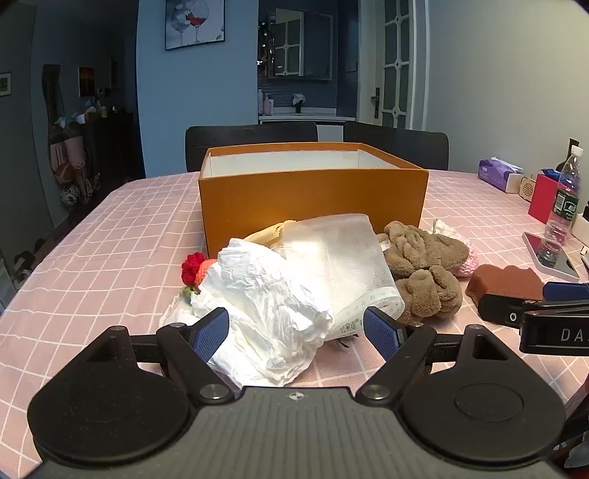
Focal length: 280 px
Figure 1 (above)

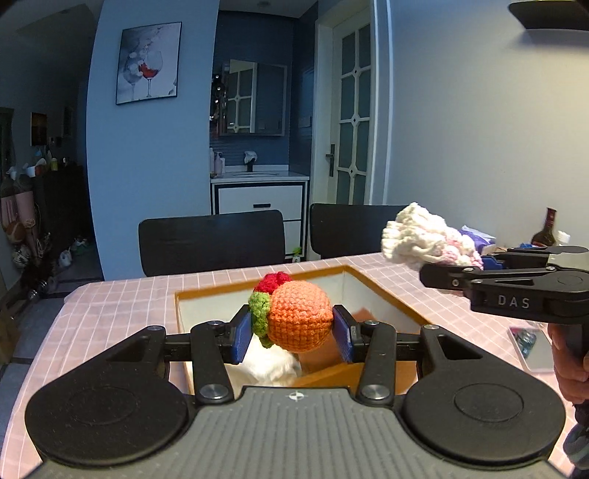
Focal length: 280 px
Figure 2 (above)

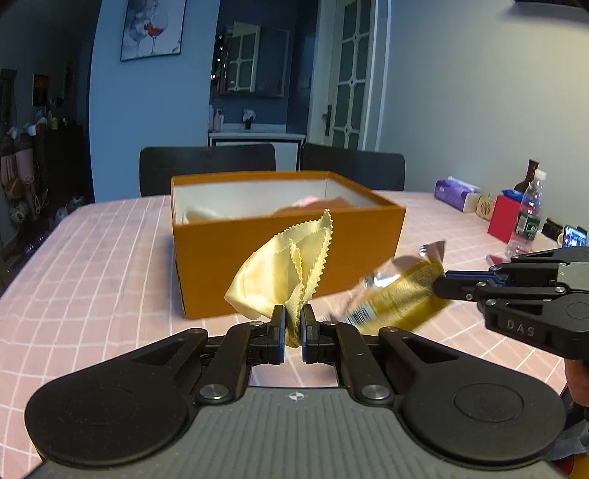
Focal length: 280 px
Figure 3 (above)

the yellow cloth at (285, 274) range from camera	15.3 centimetres
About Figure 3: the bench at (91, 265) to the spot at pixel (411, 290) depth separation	14.1 centimetres
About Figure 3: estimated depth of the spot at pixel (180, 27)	128.1 centimetres
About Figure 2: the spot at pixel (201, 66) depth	147.3 centimetres
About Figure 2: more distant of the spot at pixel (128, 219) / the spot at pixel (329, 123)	the spot at pixel (329, 123)
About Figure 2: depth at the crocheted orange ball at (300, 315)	12.6 centimetres
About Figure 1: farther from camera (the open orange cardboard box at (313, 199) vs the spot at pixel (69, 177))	the spot at pixel (69, 177)
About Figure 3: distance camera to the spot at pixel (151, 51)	128.9 centimetres
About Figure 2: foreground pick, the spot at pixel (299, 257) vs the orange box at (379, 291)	the orange box at (379, 291)
